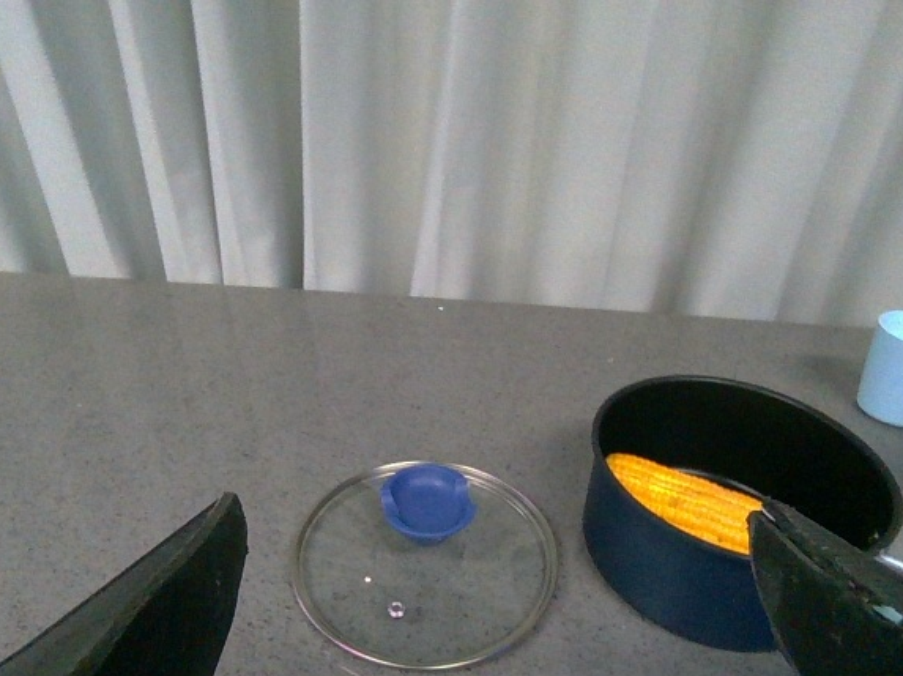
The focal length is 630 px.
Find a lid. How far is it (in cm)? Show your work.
Position in the image: (408, 602)
Endpoints: (296, 556), (556, 576)
Size in pixels = √((556 - 296)² + (576 - 556)²) = 261 px
Real size ≈ 16.6 cm
Depth = focal length × real size / size in pixels = 630 × 16.6 / 261 = 40.1 cm
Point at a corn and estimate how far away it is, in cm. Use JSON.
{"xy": [695, 505], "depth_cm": 39.3}
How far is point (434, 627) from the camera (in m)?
0.363
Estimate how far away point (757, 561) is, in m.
0.098
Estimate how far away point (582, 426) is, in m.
0.536
